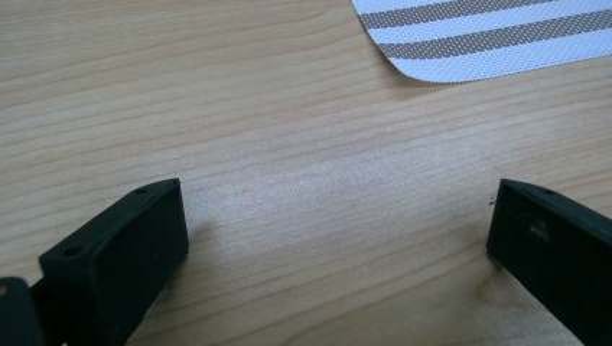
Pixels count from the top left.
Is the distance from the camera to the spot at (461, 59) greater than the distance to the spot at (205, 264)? yes
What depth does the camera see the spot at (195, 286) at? 9 cm
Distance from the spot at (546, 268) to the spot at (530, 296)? 3 cm
